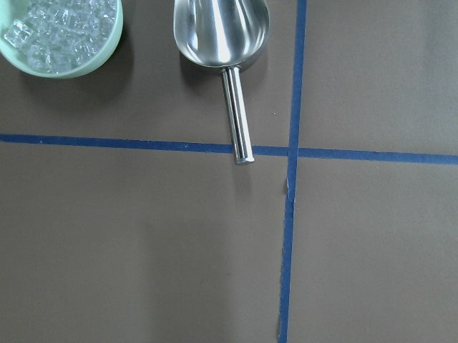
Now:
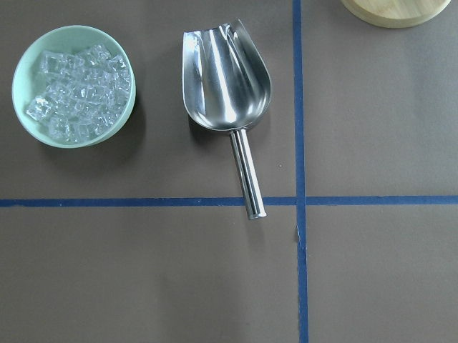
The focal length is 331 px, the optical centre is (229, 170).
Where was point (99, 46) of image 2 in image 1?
out of view
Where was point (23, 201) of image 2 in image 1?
[3, 136]
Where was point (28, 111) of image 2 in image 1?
[5, 36]
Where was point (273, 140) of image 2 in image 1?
[269, 85]
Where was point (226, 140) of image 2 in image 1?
[217, 80]
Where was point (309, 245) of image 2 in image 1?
[298, 198]
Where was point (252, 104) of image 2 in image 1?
[248, 43]
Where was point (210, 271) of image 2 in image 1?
[193, 218]
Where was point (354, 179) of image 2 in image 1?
[351, 132]
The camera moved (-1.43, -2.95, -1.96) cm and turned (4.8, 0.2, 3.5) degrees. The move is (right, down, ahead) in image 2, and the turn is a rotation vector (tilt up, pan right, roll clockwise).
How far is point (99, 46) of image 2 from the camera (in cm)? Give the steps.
In image 1: out of view, so can't triangulate
Depth: about 37.4 cm
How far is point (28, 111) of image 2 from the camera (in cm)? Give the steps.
In image 1: (5, 36)
Lens distortion: small
Corrected for the turn = (5, 36) rotated by (-4.8, -0.2, -3.5) degrees = (3, 80)
Shift in y = 80 - 111 = -31 px
Pixels from centre = 80 - 170 = -90 px
Depth = (focal length * move down - pixels from centre * move ahead) / shift = (331 * (-2.95) - (-90) * (-1.96)) / (-31) = (-976.45 - 176.4) / (-31) = -1152.85 / (-31) = 37.2 cm
